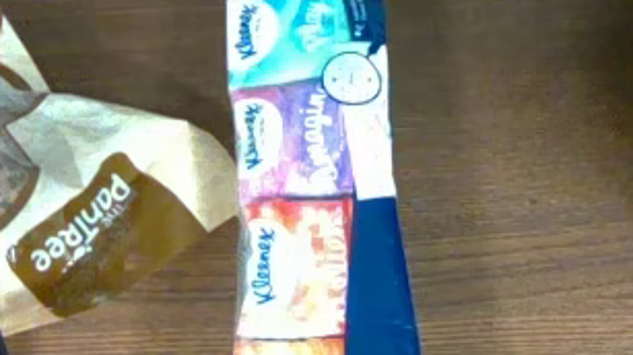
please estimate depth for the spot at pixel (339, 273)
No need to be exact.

around 26 cm

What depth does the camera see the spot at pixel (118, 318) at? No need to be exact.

around 33 cm

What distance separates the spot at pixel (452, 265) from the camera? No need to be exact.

around 32 cm

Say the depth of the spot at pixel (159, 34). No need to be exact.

around 38 cm

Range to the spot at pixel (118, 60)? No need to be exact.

around 37 cm

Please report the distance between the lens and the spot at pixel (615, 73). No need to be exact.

around 35 cm

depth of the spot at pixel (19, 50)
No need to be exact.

around 34 cm

